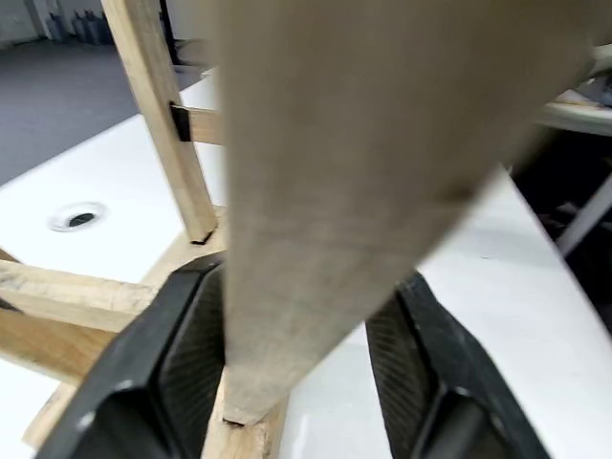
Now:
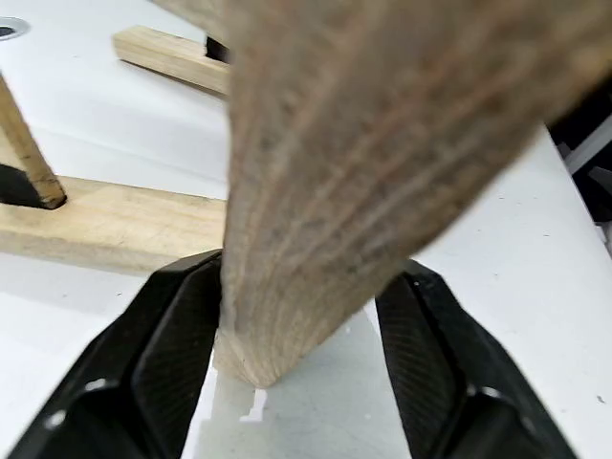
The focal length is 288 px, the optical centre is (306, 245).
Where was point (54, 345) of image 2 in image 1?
out of view
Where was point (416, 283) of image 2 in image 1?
on the gripper
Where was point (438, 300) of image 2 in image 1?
on the gripper
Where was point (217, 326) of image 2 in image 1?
on the gripper
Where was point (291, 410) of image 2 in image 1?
out of view
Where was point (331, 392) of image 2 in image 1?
out of view
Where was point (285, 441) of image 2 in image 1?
out of view
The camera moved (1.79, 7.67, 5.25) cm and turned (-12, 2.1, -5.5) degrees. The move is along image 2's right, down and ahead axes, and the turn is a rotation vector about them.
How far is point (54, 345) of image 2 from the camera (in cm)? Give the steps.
Match in image 1: out of view, so can't triangulate
Depth ≈ 11.6 cm
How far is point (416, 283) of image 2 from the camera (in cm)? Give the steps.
Match in image 1: it moves with the camera, so can't triangulate
Depth ≈ 6.8 cm
